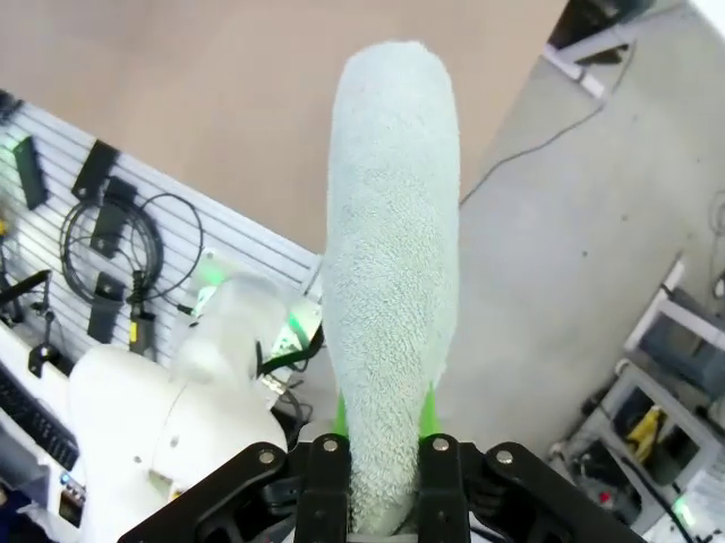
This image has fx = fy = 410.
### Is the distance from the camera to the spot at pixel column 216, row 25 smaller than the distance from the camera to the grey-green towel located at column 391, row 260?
no

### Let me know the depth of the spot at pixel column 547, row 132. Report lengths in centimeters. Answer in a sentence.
Relative to the camera, the spot at pixel column 547, row 132 sits at a depth of 134.2cm.

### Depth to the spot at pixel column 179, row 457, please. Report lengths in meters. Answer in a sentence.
Seen from the camera, the spot at pixel column 179, row 457 lies at a depth of 0.334m.

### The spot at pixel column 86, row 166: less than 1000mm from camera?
yes

